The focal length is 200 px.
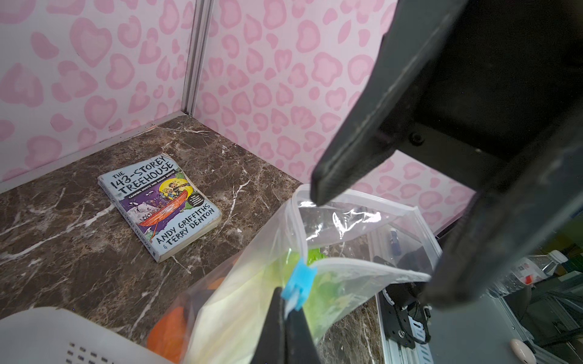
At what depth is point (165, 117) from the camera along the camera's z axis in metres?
0.632

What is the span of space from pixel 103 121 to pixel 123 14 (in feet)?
0.695

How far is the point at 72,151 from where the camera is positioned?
426mm

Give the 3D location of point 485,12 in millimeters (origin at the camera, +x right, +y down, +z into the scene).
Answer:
(67, -53, 68)

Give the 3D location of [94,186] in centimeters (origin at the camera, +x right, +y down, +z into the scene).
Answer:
(-35.5, 0.8, 38.2)

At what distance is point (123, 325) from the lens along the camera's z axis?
271mm

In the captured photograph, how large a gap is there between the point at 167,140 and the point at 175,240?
0.312m

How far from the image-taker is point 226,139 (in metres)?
0.678

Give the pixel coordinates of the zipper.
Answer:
[363,264]

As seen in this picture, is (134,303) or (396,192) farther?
(396,192)

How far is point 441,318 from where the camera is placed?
21.06 inches

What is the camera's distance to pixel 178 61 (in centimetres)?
60.0

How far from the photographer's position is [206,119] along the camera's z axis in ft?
2.476

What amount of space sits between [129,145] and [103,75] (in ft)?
0.462

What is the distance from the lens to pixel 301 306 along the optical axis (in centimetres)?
7.8

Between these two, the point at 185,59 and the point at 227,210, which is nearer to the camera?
the point at 227,210

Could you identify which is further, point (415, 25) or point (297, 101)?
point (297, 101)

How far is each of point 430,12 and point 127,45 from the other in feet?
1.875
